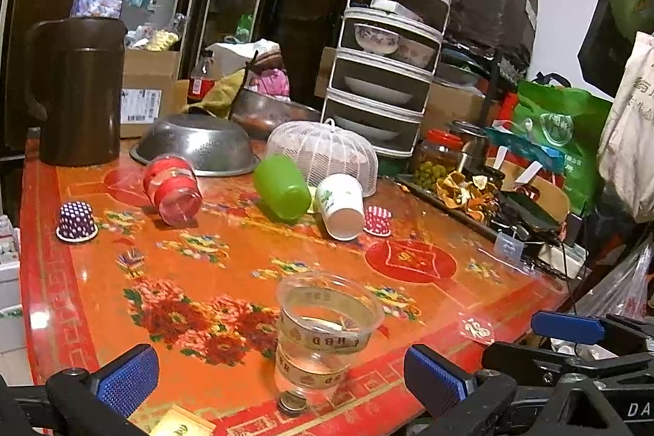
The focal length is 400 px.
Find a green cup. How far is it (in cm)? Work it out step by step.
Position in the image: (282, 187)
Opposite edges: (260, 201), (303, 177)
Size in the image = √((303 - 260)² + (201 - 177)²) = 49 px
Physical size ≈ 6.6 cm
Distance = focal length × physical size / size in the image = 400 × 6.6 / 49 = 53.9 cm
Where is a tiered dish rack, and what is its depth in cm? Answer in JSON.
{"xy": [393, 40], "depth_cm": 70.6}
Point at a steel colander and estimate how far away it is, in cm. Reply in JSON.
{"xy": [195, 144], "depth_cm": 64.2}
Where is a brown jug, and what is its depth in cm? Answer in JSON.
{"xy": [78, 93], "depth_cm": 54.0}
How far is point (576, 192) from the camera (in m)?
0.89
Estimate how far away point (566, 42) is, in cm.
99.1
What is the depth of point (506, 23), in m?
0.94
